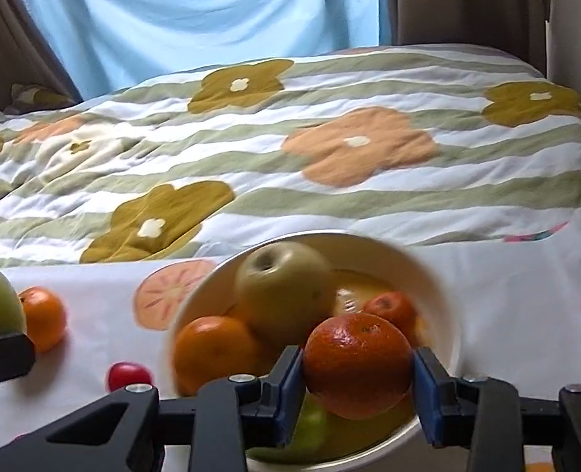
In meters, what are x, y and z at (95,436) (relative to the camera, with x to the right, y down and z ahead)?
(-0.039, 0.039, 0.081)

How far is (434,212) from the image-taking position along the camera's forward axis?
2.279 feet

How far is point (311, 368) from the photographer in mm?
131

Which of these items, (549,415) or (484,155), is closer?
(549,415)

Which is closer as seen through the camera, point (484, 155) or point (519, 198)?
point (519, 198)

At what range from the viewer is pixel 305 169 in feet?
2.785

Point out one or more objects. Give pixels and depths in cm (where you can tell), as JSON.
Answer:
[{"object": "yellow-green apple", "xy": [283, 288], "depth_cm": 30.0}, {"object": "tangerine", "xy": [357, 365], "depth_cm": 12.6}, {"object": "white fruit-print cloth", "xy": [512, 300], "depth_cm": 32.4}, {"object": "small red tomato", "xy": [129, 374]}]

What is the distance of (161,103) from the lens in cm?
124.4

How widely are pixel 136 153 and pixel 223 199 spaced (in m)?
0.378

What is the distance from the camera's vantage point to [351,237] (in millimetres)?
364

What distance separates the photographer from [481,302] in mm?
332

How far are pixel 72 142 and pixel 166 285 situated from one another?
0.920m

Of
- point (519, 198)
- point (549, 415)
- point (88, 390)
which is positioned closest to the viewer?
point (549, 415)

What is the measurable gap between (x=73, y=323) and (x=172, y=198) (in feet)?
1.609

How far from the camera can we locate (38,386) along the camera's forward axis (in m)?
0.348

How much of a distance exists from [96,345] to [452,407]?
34.8 centimetres

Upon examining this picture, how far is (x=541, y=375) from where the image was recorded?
0.886 feet

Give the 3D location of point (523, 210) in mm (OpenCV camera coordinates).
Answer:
(348, -41, 650)
